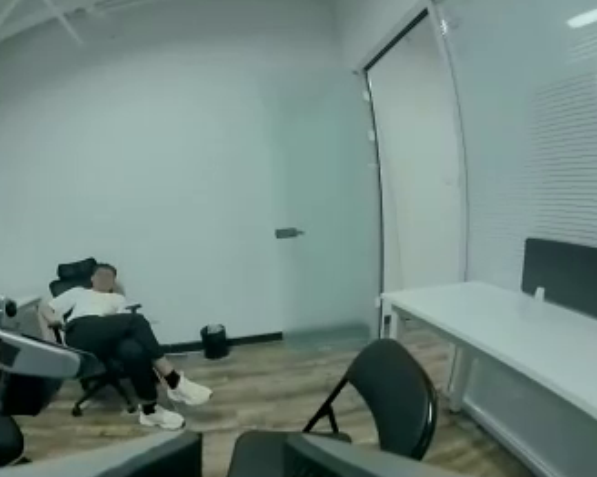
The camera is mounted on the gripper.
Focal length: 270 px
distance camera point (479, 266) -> About 138.0 cm
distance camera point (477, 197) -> About 138.9 cm
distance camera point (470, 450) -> About 105.0 cm
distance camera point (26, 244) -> About 177.2 cm
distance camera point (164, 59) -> About 207.6 cm
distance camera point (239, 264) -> About 226.2 cm
